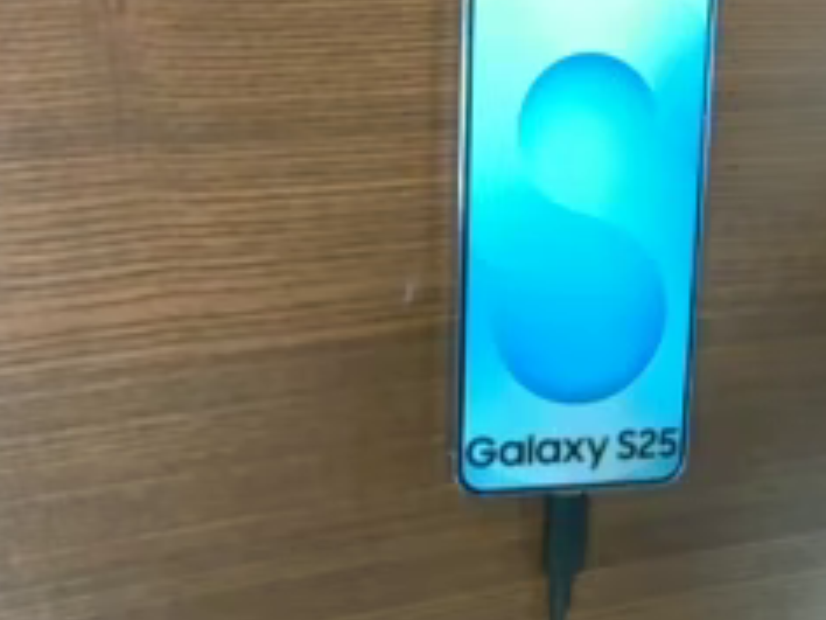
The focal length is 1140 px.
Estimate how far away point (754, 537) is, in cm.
35.9
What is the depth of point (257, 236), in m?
0.290
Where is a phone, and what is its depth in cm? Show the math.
Pixel: (589, 64)
Edges: (461, 217), (702, 227)
Apparent span = sqrt((702 - 461)^2 + (227 - 217)^2) = 241 px
Real span ≈ 6.9 cm
Distance from the camera = focal length * real span / apparent span = 1140 * 6.9 / 241 = 32.6 cm
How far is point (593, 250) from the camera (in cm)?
31.1
